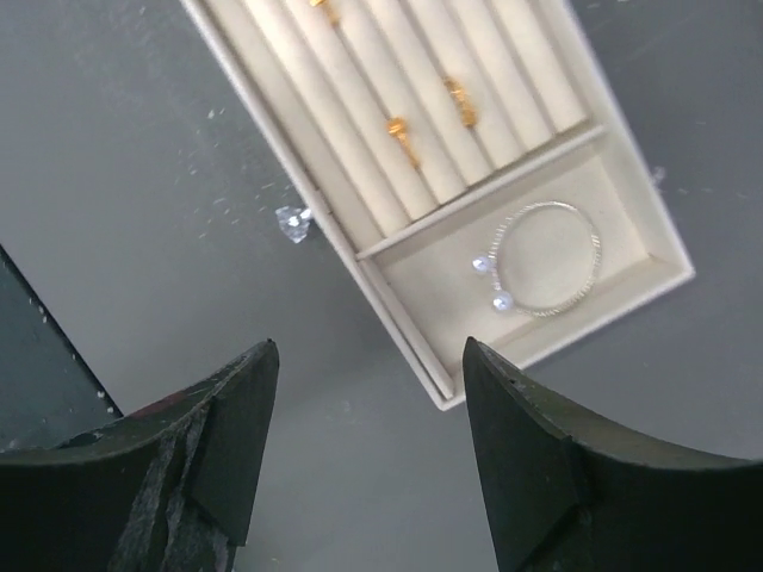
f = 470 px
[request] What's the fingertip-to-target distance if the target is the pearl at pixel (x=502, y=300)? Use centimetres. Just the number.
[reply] 11.1
